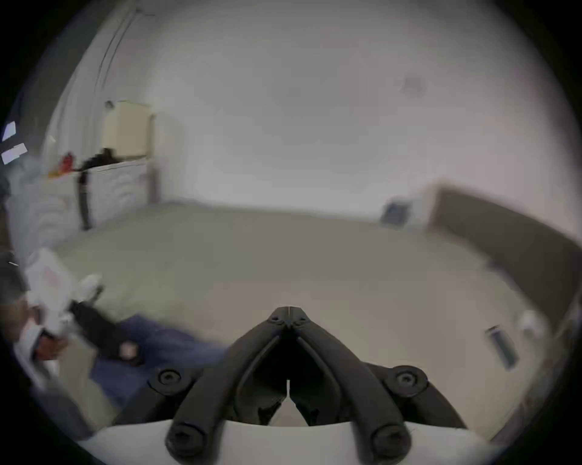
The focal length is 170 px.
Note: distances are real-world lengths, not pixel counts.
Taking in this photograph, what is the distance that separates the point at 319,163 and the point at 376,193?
0.747 feet

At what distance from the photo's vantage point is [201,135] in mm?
541

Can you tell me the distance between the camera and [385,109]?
40.8cm

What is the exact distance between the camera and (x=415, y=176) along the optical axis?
0.49 meters

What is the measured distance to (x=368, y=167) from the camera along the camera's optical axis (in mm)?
515

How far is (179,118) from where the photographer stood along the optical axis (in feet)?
1.68

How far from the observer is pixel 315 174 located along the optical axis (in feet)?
1.83

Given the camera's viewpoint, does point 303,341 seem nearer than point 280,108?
Yes

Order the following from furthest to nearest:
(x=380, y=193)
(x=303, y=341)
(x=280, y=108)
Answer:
(x=380, y=193) → (x=280, y=108) → (x=303, y=341)

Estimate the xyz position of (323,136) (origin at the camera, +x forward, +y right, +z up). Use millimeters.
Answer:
(494, 103, 310)

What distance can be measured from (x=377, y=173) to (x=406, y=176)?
113mm

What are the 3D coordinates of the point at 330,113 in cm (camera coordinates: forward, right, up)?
(45.2, 12.6, 37.8)

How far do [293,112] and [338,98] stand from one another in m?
0.15

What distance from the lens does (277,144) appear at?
1.735 ft

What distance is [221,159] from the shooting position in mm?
580

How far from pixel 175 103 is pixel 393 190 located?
0.94 meters

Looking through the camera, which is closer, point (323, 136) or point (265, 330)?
point (265, 330)

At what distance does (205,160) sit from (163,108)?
1.190 ft

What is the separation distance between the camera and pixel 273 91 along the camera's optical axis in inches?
17.34

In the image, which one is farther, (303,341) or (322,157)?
(322,157)

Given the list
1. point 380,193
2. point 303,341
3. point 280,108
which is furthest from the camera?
point 380,193

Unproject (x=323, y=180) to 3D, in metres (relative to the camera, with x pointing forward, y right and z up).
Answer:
(0.562, 0.110, 0.178)

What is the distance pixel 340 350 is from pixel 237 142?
64.4 cm
